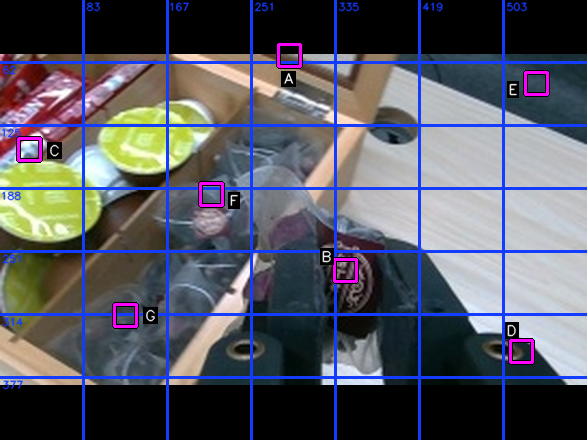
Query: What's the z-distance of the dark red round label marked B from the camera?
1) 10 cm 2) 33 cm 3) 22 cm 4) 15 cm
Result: 1
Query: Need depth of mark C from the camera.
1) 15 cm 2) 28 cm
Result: 2
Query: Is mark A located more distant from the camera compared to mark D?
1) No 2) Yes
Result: 2
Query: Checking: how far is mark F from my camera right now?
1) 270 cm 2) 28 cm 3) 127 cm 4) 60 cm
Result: 2
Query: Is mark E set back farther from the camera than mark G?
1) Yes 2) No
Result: 1
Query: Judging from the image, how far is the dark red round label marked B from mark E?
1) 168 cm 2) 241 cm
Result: 1
